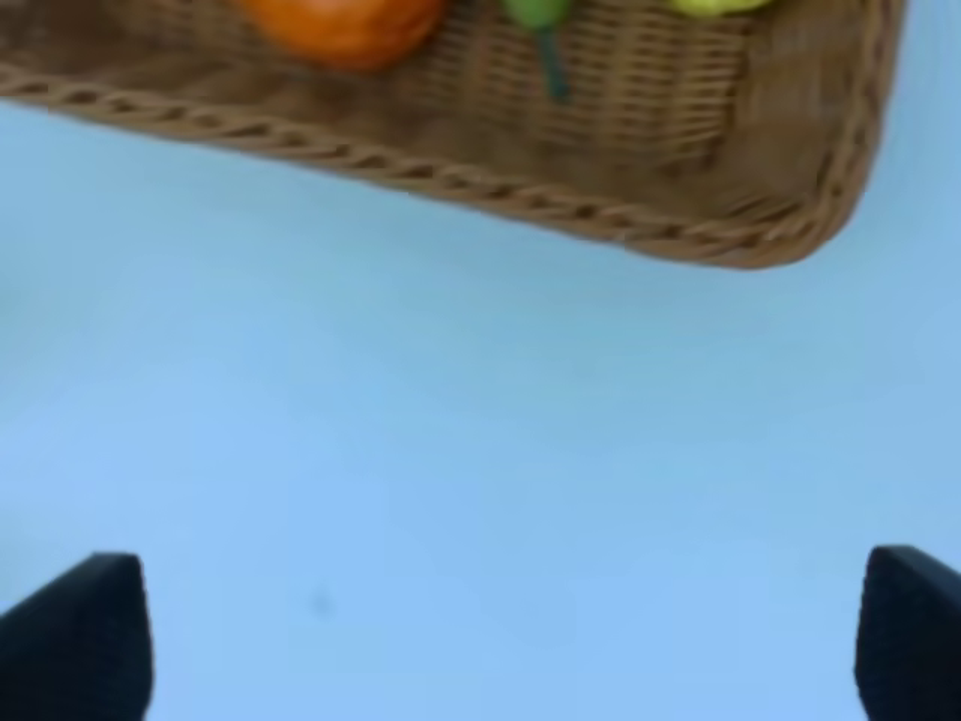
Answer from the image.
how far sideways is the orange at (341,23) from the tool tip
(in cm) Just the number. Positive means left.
4.7

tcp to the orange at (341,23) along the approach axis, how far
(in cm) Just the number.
21.1

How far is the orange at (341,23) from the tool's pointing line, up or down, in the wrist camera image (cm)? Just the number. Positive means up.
6.5

